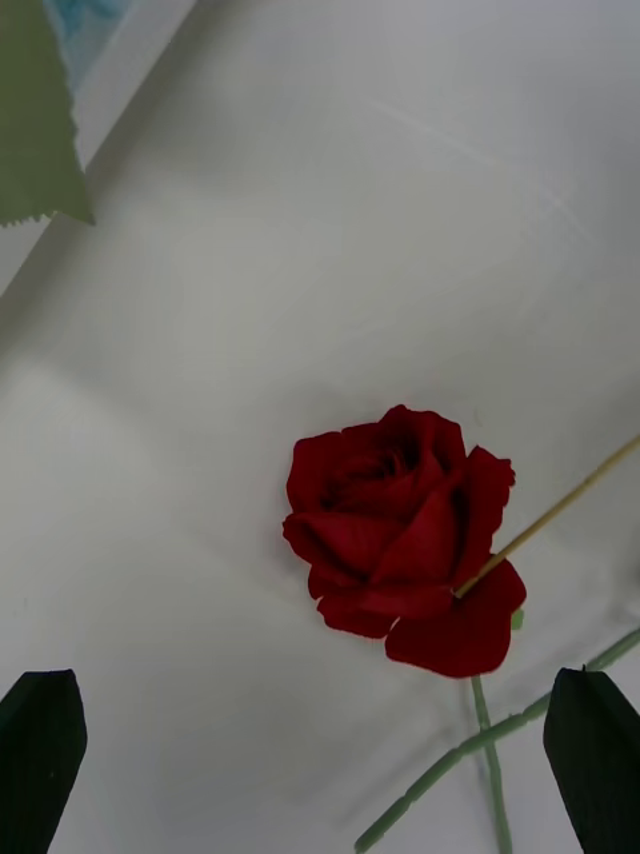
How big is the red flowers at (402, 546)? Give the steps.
Physical size ≈ 9.1 cm
Endpoints: (389, 409), (414, 665)
Size in pixels = sqrt((414 - 389)^2 + (665 - 409)^2) = 257 px
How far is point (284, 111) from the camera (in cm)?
19.4
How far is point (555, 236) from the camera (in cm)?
21.4
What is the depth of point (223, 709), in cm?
23.5
